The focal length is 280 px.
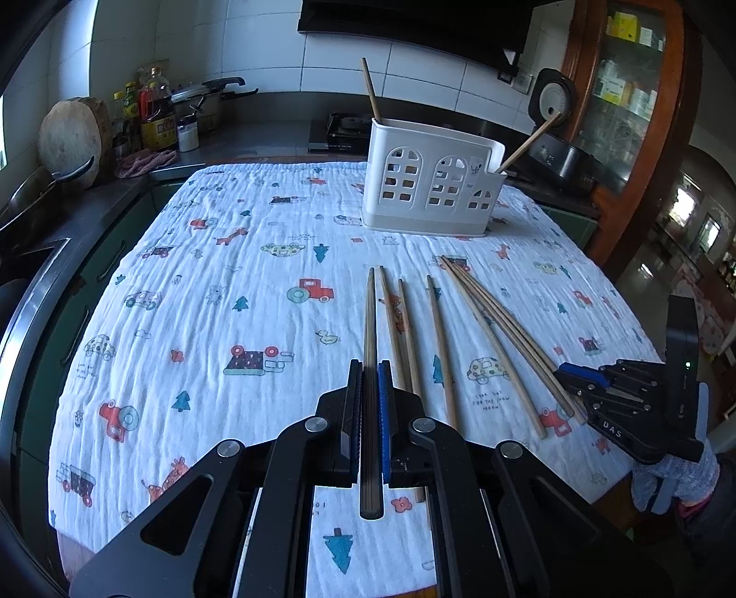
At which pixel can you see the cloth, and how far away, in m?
(230,285), 0.269 m

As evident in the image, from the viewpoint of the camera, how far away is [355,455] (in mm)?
73

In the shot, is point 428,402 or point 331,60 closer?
point 428,402

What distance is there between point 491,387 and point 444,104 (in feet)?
3.971

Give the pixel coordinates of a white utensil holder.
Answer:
[433,184]

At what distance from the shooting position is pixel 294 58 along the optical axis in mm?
768

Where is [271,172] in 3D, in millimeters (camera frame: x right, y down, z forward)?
(-195, -242, 490)

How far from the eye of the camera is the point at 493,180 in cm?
34.3

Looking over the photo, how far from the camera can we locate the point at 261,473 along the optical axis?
0.066 meters

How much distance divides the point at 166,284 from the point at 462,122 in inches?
49.53

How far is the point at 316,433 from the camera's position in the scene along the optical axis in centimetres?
7.5

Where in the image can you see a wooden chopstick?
[369, 331]

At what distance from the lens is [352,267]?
314mm

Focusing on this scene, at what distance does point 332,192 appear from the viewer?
0.450 meters

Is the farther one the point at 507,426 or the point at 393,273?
the point at 393,273

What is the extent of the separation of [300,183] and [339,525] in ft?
1.592

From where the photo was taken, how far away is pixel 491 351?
0.254 m

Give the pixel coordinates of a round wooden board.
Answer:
(69, 138)

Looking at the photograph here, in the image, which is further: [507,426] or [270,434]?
[507,426]

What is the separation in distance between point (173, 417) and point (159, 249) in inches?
9.32

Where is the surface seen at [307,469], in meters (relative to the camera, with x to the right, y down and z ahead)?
(-0.017, 0.045, 0.063)
